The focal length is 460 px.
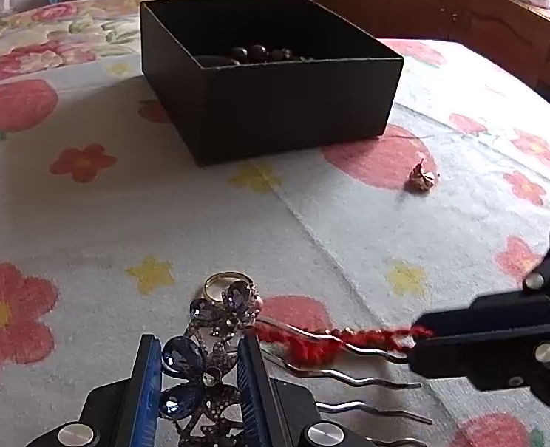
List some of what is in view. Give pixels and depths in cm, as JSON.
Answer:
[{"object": "bed", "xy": [69, 205], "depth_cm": 20.5}, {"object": "purple flower hair comb", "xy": [208, 397], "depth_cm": 11.5}, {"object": "black box", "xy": [275, 95], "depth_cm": 22.8}]

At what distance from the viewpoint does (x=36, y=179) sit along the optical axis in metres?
0.215

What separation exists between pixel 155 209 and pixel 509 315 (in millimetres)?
161

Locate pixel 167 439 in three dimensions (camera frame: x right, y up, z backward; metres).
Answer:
(-0.033, -0.071, -0.133)

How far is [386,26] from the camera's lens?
5.484 ft

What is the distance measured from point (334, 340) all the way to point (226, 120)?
12.0cm

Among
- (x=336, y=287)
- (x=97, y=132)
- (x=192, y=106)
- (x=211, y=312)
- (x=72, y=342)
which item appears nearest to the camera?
(x=211, y=312)

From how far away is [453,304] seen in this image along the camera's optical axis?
0.643 ft

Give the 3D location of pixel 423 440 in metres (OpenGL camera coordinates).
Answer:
(0.056, -0.077, -0.146)

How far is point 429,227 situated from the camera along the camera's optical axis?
0.763 ft

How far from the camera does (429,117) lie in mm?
327

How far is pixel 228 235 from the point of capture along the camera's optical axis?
0.675ft

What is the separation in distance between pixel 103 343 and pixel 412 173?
7.51 inches

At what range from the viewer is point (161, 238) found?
19.9cm

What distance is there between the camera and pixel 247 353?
0.364 feet

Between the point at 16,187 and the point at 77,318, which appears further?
the point at 16,187

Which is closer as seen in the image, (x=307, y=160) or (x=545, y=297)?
(x=545, y=297)

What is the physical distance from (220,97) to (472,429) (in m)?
0.184
